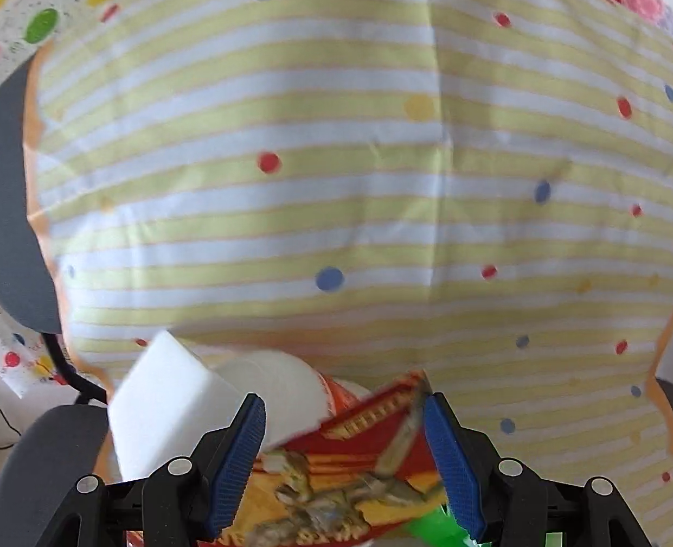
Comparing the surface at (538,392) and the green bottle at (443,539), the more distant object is the surface at (538,392).
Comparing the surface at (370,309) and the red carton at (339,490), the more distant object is the surface at (370,309).
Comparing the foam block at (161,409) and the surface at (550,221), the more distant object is the surface at (550,221).
